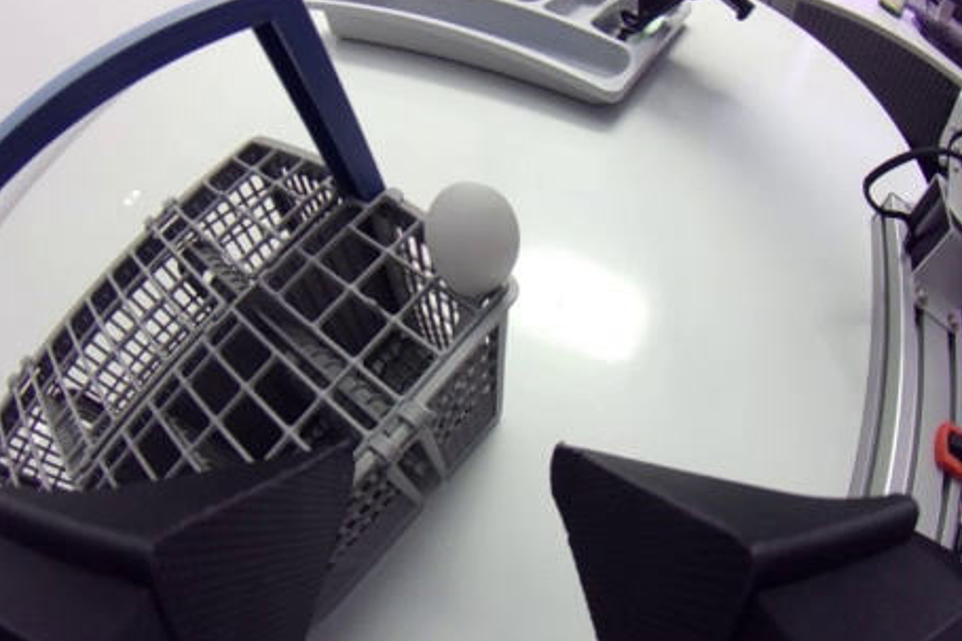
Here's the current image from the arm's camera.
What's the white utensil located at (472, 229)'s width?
2.6 cm.
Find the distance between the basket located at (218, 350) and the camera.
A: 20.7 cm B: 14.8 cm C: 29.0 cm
B
